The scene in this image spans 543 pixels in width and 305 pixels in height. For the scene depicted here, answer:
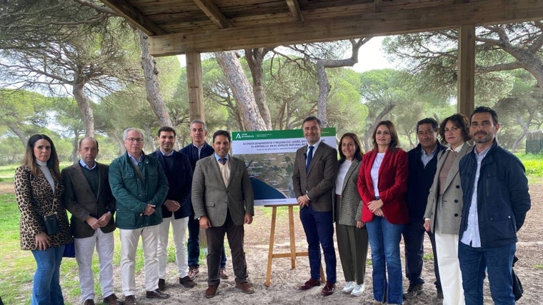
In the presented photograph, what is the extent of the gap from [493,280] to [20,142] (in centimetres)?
4649

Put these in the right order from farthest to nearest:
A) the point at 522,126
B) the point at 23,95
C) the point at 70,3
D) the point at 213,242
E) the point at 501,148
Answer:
the point at 522,126, the point at 23,95, the point at 70,3, the point at 213,242, the point at 501,148

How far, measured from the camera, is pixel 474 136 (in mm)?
2352

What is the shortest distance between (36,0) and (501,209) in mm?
8952

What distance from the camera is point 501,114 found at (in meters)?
20.7

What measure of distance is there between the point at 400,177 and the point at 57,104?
72.9ft

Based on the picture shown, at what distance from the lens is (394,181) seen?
114 inches

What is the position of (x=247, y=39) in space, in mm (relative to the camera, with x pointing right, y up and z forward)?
(-303, 1429, 4078)

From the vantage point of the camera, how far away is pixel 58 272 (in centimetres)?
293

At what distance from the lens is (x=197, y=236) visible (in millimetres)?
3840

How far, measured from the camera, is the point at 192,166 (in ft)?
12.5

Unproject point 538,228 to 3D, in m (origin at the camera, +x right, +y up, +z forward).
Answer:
(4.64, -1.33, 5.61)

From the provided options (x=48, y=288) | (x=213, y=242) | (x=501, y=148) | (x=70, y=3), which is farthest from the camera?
(x=70, y=3)

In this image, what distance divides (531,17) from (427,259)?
10.1 ft

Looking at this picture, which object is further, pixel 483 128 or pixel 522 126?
pixel 522 126

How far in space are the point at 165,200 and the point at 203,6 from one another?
2.12 metres

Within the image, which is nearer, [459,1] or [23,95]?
[459,1]

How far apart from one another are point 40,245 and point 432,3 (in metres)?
4.54

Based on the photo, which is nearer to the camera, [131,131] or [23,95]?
[131,131]

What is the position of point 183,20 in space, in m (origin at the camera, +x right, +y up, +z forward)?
(-1.09, 1.65, 4.02)

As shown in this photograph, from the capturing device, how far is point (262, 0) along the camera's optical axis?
362 centimetres

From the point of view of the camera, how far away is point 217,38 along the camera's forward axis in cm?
413

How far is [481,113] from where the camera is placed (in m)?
2.31
